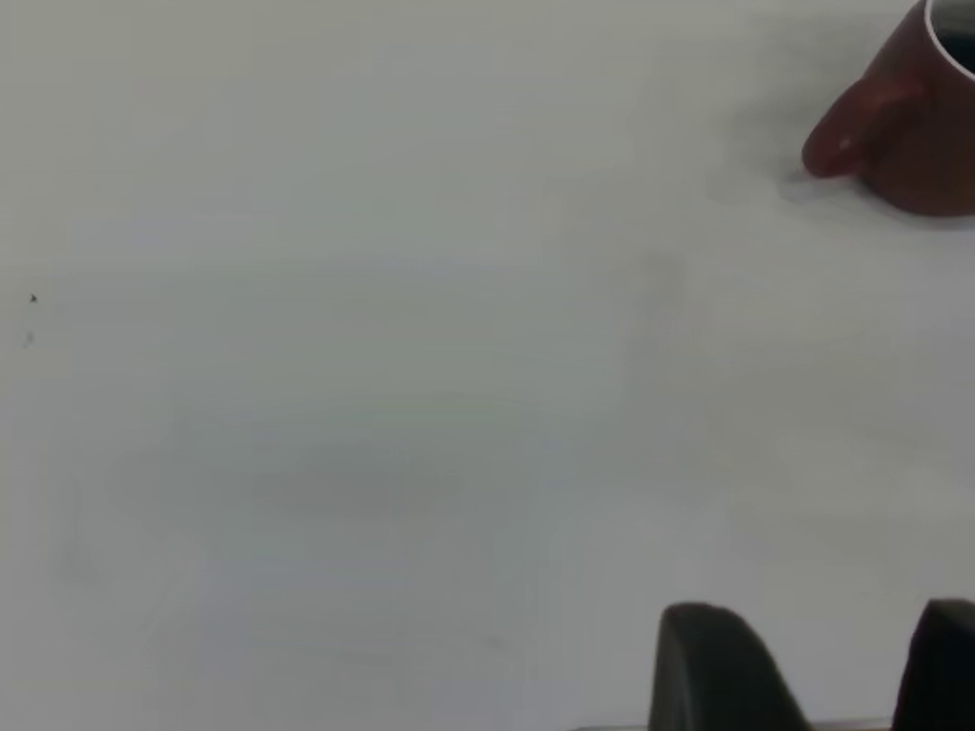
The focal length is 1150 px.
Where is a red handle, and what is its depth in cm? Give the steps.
Position in the image: (872, 108)
Opposite edges: (816, 175), (898, 79)
Apparent size = sqrt((898 - 816)**2 + (175 - 79)**2) = 126 px
True size ~ 5.8 cm
Distance from the camera = focal length * true size / apparent size = 1150 * 5.8 / 126 = 52.9 cm
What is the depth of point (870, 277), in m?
0.563
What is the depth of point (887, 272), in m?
0.564
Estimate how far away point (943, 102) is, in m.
0.512
